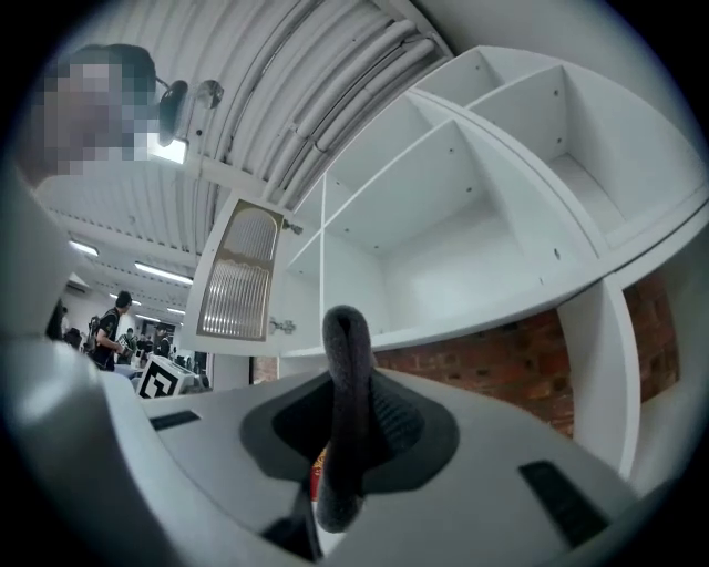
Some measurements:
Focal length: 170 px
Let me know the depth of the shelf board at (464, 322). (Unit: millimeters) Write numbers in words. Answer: one hundred forty-nine millimetres
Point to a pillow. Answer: not in frame
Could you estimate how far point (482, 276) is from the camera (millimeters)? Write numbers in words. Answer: three hundred forty-three millimetres
